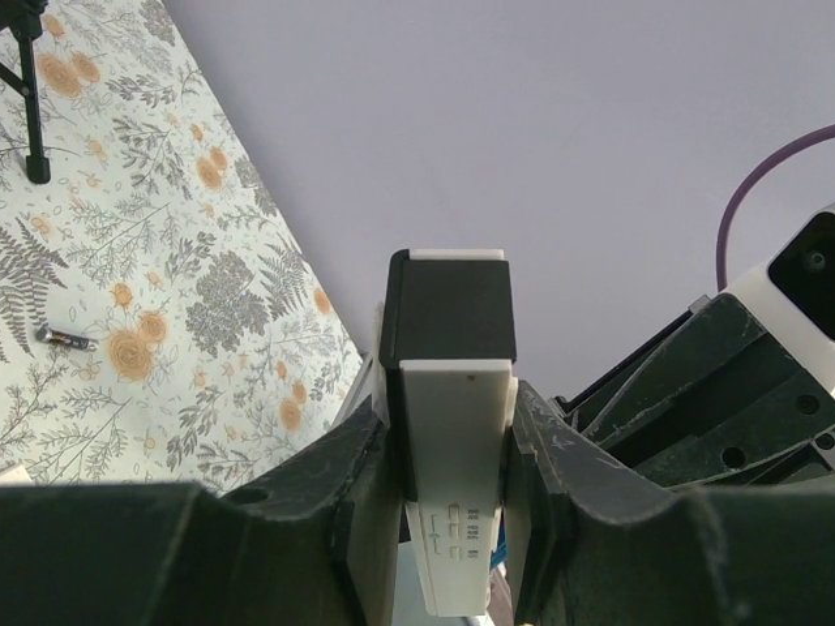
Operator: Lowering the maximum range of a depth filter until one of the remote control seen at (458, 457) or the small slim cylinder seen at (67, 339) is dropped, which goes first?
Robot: the small slim cylinder
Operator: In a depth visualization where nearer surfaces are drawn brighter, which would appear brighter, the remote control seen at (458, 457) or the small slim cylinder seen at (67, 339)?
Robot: the remote control
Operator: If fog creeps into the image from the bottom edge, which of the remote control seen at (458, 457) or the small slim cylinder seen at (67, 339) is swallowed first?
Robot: the remote control
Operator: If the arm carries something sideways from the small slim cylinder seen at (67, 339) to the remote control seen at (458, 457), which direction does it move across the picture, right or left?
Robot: right
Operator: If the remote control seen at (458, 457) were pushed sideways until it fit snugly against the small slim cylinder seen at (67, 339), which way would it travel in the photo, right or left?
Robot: left
